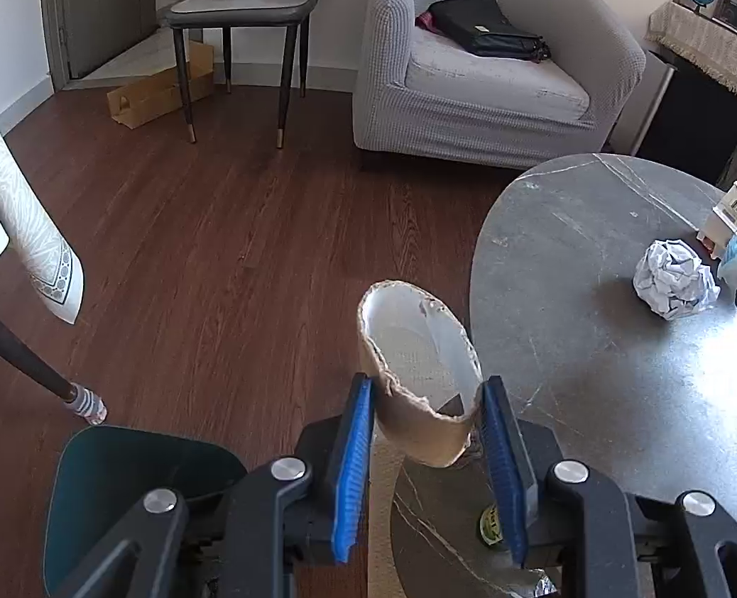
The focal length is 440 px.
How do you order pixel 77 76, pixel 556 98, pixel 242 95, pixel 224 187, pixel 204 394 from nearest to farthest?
pixel 204 394 < pixel 556 98 < pixel 224 187 < pixel 242 95 < pixel 77 76

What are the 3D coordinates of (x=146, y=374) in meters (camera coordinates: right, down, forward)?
(-0.417, 0.142, 0.733)

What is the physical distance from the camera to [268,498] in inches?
2.88

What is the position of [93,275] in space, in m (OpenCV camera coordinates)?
(-0.642, -0.044, 0.865)

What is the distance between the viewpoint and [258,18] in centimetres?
94.7

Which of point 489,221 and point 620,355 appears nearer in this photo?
point 620,355

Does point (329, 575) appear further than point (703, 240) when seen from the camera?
Yes

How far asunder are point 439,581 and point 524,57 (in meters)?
1.217

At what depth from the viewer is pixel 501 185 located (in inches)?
48.45

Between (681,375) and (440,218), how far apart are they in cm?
93.1

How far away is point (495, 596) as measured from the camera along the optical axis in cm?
42.8

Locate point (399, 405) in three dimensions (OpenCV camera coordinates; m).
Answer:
(0.008, 0.029, 0.115)

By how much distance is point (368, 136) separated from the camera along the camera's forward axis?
1052 mm

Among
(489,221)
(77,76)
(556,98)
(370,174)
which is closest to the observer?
(489,221)

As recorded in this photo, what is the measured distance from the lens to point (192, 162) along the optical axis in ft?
3.847

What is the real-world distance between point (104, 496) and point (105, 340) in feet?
1.425

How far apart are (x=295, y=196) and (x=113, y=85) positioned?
1311mm

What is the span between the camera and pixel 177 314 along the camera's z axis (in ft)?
2.717

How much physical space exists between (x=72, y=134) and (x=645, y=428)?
5.890ft

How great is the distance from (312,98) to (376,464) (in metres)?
1.321

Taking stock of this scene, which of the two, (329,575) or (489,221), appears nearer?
(489,221)

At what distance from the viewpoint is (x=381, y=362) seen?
12.1 cm

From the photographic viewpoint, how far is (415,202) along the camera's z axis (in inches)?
44.38
